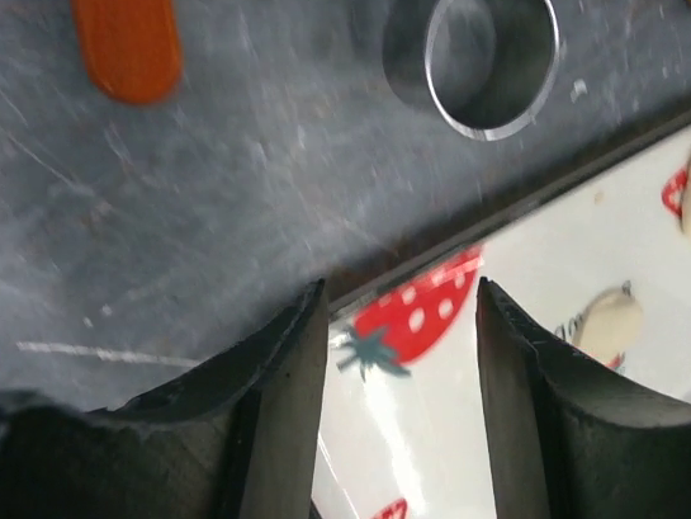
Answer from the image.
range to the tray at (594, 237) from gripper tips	192 millimeters.
